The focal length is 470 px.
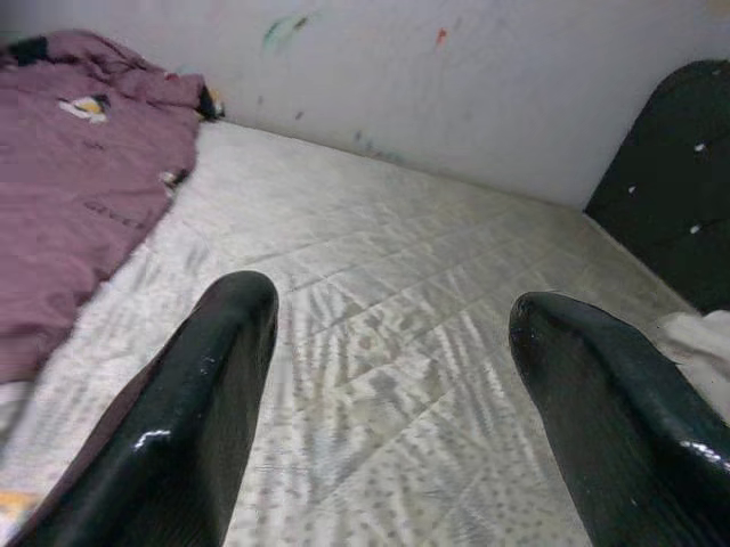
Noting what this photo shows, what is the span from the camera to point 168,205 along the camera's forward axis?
848 mm

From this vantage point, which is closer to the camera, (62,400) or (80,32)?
(62,400)

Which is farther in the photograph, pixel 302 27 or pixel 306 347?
pixel 302 27

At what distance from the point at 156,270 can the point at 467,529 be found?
1.776ft

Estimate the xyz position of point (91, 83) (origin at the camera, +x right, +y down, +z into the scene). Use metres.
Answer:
(-0.657, -0.449, 1.100)

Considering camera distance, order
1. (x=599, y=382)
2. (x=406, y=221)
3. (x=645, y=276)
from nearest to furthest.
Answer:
(x=599, y=382) < (x=406, y=221) < (x=645, y=276)

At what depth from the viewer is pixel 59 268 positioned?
0.60 meters

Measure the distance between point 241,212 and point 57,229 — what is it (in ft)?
1.05

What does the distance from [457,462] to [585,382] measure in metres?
0.53

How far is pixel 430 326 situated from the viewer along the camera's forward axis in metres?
0.78

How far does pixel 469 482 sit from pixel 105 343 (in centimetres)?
45.9

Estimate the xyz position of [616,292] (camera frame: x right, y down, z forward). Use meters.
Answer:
(0.613, 0.049, 1.142)

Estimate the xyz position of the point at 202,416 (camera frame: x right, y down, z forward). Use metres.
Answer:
(-0.022, 0.019, 0.061)

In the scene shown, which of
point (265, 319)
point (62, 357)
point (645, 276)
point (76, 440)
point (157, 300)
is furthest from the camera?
point (645, 276)

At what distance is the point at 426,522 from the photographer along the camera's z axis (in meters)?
0.48

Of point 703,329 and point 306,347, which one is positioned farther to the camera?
point 703,329

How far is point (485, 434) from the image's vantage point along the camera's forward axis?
1.984 ft

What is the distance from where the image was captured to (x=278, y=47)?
4.166 ft

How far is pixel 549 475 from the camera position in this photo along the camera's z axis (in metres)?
0.58

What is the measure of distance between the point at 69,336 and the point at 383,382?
391 mm

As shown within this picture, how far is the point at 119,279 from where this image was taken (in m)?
0.65

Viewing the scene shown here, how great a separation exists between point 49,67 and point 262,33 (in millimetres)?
519

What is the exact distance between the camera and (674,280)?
1.25 metres
